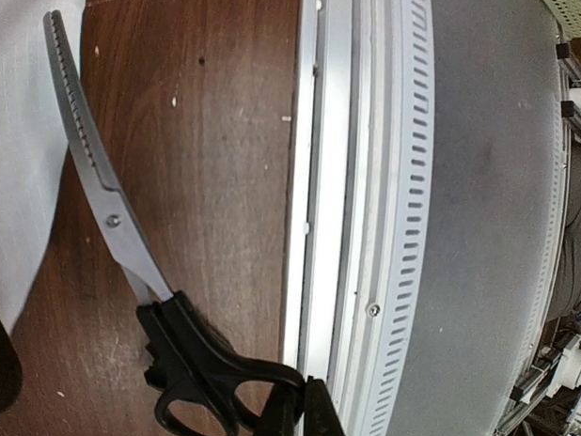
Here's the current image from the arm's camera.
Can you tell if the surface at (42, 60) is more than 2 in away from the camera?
yes
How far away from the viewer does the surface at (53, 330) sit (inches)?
Maybe 5.6 in.
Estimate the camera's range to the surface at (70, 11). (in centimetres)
The depth is 12.2 cm.
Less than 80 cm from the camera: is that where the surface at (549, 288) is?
yes
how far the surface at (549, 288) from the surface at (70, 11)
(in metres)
About 0.737 m, straight-line.
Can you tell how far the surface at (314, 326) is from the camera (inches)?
Roughly 8.6 in from the viewpoint.
